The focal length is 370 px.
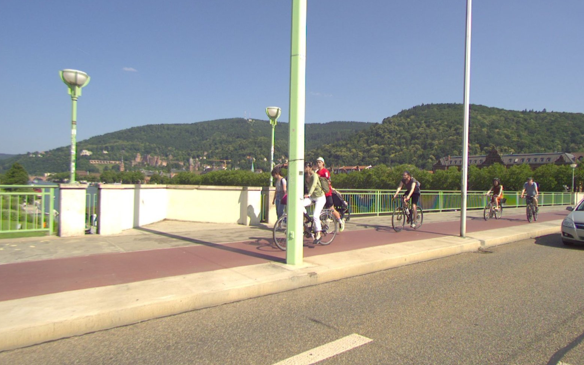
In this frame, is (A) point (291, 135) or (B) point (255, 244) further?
(B) point (255, 244)

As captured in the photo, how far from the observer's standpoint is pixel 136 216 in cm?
972

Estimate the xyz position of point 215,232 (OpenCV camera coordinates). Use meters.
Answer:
(-1.89, 1.21, 9.26)

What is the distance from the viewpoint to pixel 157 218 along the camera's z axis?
10779mm

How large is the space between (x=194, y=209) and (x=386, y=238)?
5.70 meters

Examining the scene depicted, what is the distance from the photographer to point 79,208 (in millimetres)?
8167

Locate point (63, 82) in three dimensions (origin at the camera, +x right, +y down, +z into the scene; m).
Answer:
(-4.90, -2.08, 8.12)

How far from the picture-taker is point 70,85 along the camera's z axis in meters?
8.20

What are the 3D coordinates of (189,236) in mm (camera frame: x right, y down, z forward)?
(-2323, 1185, 8513)

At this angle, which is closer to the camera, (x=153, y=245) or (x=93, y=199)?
(x=153, y=245)

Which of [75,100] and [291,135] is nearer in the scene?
[291,135]

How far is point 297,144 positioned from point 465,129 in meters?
6.04

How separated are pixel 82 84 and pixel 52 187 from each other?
2259 millimetres

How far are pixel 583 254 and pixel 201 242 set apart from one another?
28.6 ft

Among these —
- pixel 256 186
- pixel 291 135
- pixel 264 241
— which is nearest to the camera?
pixel 291 135

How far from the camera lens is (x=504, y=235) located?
10.3m

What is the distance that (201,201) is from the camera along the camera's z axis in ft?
36.8

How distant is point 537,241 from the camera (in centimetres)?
1050

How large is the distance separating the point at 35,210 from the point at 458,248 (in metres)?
9.31

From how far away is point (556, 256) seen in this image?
8114 mm

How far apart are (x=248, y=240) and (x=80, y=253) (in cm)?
319

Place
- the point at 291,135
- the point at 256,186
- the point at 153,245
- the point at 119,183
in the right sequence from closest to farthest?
the point at 291,135
the point at 153,245
the point at 119,183
the point at 256,186

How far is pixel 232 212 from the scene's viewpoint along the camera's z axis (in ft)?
36.3
